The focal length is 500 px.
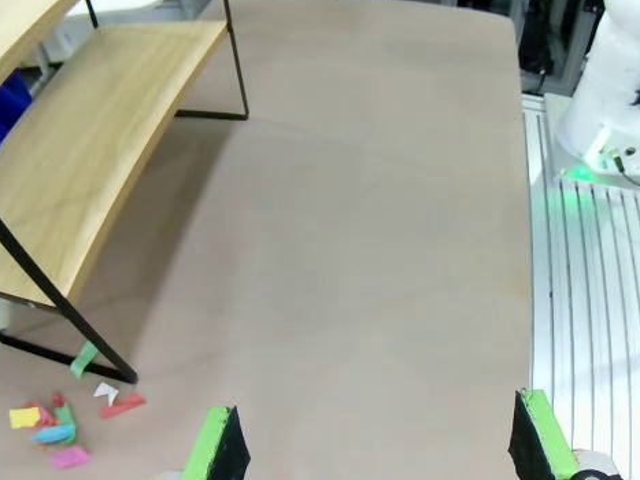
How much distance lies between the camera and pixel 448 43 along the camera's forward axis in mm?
814

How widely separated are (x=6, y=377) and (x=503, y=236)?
0.612 meters

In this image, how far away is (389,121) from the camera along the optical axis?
0.689m

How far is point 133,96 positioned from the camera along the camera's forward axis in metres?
0.498

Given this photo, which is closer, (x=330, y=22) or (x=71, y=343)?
(x=71, y=343)

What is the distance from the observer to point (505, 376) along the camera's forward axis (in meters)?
0.465

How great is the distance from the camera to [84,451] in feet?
1.409

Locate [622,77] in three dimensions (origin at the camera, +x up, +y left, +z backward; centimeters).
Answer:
(27.1, -48.7, -67.7)

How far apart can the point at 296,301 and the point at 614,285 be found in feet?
1.653

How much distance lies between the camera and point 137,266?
56.5 cm

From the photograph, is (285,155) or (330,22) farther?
(330,22)

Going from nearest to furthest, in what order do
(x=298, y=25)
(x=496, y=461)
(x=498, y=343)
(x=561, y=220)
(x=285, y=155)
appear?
1. (x=496, y=461)
2. (x=498, y=343)
3. (x=285, y=155)
4. (x=561, y=220)
5. (x=298, y=25)

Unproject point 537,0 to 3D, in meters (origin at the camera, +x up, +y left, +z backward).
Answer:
(1.244, -1.100, -2.189)

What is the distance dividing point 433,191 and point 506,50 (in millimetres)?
389

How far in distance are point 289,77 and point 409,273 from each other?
39.6 cm

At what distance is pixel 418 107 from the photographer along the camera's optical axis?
0.705 meters

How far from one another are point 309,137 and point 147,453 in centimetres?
44.7

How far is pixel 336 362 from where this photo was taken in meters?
0.485

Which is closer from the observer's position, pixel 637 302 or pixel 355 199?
pixel 355 199

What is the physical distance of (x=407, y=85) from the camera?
0.739m

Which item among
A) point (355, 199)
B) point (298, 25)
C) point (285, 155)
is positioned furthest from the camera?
point (298, 25)

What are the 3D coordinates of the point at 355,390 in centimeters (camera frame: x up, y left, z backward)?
(-14.5, -3.4, -46.8)

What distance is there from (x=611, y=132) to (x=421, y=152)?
1.297ft
